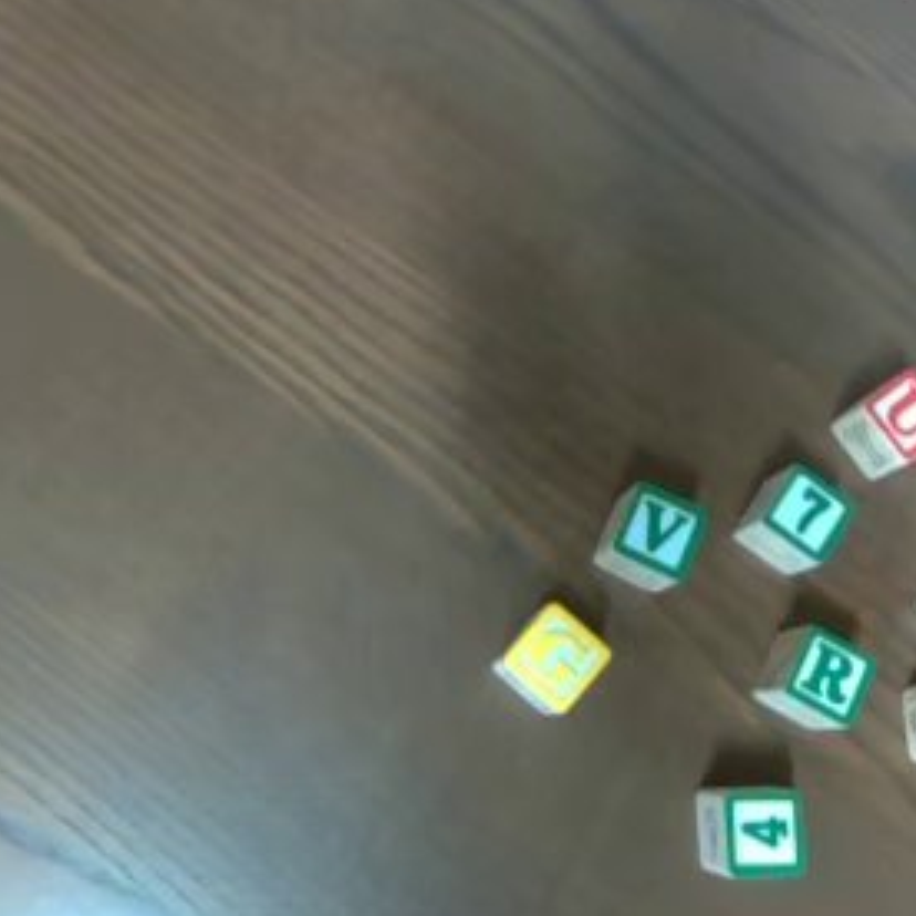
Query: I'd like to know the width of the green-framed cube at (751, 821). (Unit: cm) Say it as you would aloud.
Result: Four centimetres.
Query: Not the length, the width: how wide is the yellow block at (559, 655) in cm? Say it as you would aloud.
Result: Three centimetres.
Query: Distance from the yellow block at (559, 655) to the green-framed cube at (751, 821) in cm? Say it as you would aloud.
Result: Nine centimetres.
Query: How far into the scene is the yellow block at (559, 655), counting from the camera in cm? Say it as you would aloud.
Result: Forty centimetres.
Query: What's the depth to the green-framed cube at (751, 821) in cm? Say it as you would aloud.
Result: Thirty-nine centimetres.
